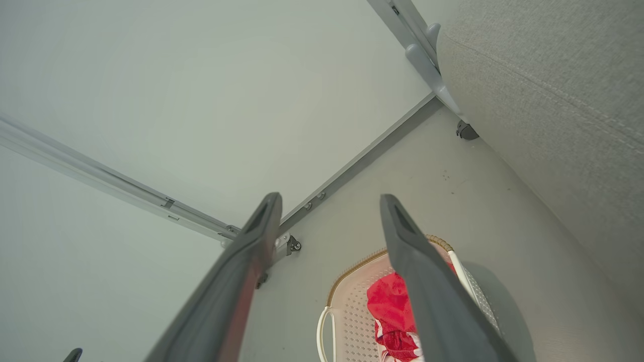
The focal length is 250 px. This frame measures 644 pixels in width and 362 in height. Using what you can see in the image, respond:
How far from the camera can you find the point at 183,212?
0.97 metres

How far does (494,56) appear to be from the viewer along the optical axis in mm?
281

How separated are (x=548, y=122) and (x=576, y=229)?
5.63 inches

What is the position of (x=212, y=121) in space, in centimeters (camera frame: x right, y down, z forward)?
(-34.6, -19.0, 78.2)

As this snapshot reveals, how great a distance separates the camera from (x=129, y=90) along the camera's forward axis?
2.311 feet

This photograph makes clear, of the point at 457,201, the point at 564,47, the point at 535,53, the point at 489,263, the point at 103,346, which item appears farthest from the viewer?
the point at 103,346

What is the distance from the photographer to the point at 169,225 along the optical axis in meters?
0.87

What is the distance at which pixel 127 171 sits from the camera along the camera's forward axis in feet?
2.91

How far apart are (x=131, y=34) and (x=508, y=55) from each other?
818 millimetres

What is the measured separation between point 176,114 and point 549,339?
998mm

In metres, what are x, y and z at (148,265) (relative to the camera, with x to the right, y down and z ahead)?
(-0.537, 0.263, 0.757)

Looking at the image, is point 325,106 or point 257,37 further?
point 325,106

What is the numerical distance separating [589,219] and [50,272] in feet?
3.38

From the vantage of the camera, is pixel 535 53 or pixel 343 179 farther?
pixel 343 179

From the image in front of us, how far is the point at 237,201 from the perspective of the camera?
100.8 cm

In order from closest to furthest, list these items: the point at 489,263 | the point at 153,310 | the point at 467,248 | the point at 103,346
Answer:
1. the point at 489,263
2. the point at 467,248
3. the point at 153,310
4. the point at 103,346

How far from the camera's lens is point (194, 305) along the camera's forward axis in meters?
0.06

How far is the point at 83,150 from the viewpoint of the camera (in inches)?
32.27

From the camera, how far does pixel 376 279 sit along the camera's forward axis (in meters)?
0.53

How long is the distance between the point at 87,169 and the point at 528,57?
114.8 centimetres

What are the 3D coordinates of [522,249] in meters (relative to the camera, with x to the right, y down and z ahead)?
(0.367, 0.125, 0.436)

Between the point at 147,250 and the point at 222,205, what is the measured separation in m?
0.30

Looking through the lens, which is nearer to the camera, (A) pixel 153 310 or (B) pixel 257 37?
(B) pixel 257 37
